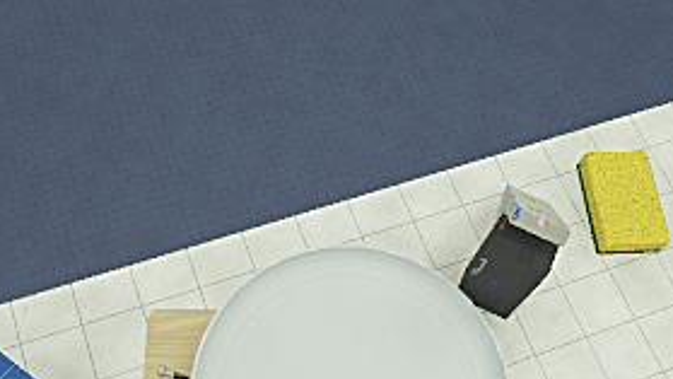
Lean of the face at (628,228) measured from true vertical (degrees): 90
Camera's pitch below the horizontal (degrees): 61
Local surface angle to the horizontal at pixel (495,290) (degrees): 90
